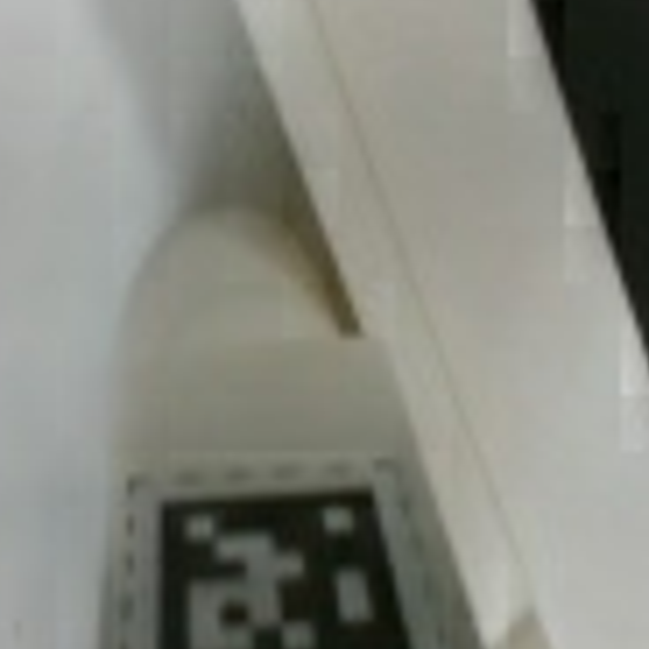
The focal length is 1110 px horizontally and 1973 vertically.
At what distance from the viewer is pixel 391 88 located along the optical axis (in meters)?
0.127

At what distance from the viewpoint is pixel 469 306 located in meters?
0.133

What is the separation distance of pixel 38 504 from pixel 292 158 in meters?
0.045

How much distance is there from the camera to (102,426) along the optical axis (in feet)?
0.509

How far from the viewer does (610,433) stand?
0.138 m

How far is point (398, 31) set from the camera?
126 millimetres

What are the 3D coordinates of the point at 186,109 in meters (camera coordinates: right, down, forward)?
(-0.019, -0.016, 0.150)

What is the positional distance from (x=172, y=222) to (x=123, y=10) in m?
0.017

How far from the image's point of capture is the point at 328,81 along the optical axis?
12.6 cm

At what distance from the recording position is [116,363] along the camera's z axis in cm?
15.3

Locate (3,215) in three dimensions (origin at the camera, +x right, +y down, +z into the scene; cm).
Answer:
(-4.3, -0.8, 14.8)

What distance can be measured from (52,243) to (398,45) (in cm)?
5.2

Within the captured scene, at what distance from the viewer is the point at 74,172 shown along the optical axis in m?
0.149

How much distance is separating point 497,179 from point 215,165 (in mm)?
41

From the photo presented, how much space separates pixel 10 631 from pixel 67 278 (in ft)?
0.102

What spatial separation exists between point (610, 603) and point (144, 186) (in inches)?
2.67

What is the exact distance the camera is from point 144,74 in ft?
0.487

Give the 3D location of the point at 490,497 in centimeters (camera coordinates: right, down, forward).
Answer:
(2.0, 1.2, 13.7)
